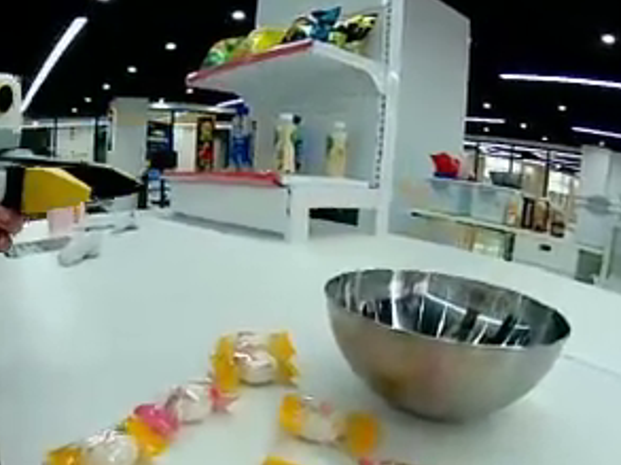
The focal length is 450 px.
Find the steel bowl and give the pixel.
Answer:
(444,336)

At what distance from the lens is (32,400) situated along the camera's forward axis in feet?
0.977

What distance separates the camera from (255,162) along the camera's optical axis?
4.548 ft

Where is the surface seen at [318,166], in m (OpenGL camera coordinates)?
(0.028, 0.216, -1.451)

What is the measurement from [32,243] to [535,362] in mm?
1176

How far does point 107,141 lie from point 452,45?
553.6 cm

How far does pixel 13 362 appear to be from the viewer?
1.190 ft

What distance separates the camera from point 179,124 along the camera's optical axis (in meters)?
7.055

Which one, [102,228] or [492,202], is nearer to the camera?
[102,228]

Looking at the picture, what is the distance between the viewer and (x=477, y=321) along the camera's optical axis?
37.2 centimetres

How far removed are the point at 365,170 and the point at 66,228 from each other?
0.926 m

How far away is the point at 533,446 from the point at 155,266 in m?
0.696

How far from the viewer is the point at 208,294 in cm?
62.9

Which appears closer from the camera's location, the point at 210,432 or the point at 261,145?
the point at 210,432

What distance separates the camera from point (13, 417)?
0.269m

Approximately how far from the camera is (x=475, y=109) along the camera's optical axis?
612.0 cm

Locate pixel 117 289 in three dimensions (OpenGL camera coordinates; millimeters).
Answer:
(-293, -77, -634)

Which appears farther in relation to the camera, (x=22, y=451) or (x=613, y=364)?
(x=613, y=364)
